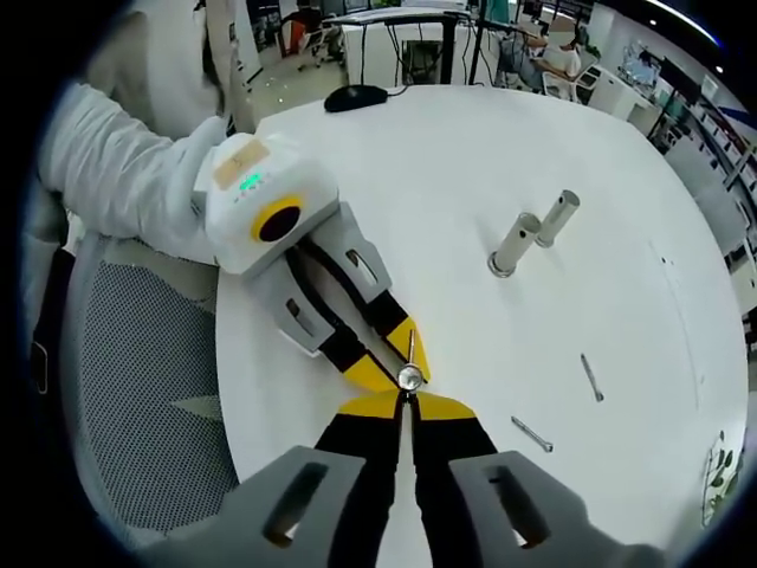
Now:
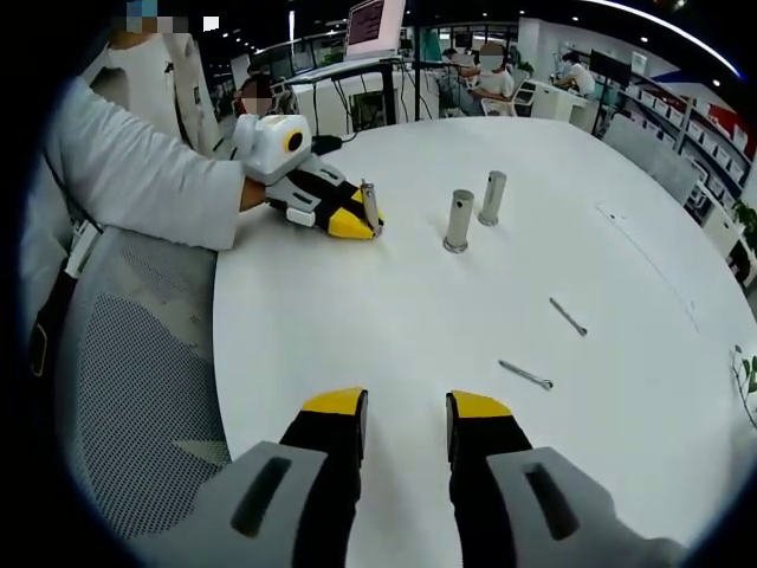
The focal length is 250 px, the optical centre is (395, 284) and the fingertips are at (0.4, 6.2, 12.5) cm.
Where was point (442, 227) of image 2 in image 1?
[491, 240]
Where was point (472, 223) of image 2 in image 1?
[528, 251]
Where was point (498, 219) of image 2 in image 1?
[554, 241]
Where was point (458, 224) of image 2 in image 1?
[512, 251]
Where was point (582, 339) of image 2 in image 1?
[597, 404]
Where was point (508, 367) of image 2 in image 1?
[517, 424]
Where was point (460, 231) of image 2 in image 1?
[512, 257]
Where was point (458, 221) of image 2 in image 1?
[514, 249]
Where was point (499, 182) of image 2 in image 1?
[570, 208]
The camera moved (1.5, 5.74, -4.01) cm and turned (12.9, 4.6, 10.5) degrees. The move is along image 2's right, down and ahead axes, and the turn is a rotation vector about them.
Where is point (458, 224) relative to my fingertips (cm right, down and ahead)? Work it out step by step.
In image 1: (512, 251)
Lens distortion: small
Without the rotation = (512, 251) rotated by (-12.9, -4.6, -10.5) degrees = (485, 289)
Parallax in y = 289 - 224 = 65 px
Pixels from centre = 289 - 284 = 5 px
Depth = (focal length × move down - pixels from centre × move ahead) / parallax = (250 × 5.74 - 5 × (-4.01)) / 65 = (1435 - (-20.05)) / 65 = 1455.05 / 65 = 22.4 cm
Right of the camera ≈ 5.9 cm
Down from the camera ≈ -5.7 cm
From the fingertips = (right, down, depth) - fingertips = (5.9, -5.7, 22.4) - (0.4, 6.2, 12.5) = (5.5, -11.9, 9.9) cm
If I closed now, would that point be between the fingertips? no
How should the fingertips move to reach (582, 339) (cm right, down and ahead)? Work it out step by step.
In image 1: (597, 404)
Lens distortion: too large to triangulate
Depth ≈ 18.2 cm
Right of the camera ≈ 17.5 cm
Down from the camera ≈ 5.1 cm
From the fingertips = (right, down, depth) - fingertips = (17.5, 5.1, 18.2) - (0.4, 6.2, 12.5) = (17.1, -1.1, 5.7) cm
If I closed now, would that point be between the fingertips? no
